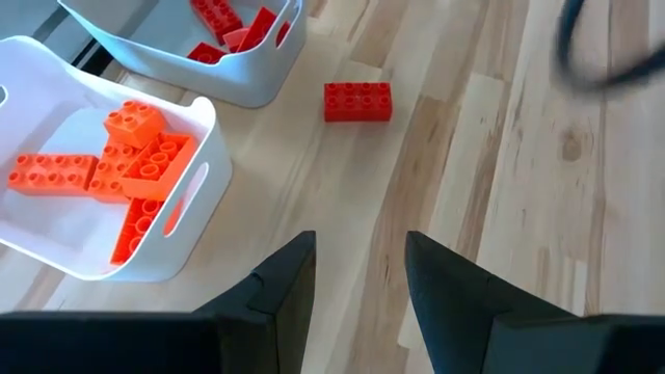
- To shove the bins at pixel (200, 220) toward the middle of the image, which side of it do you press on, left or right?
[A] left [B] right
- [A] left
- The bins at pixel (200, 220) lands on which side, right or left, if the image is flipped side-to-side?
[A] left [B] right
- [B] right
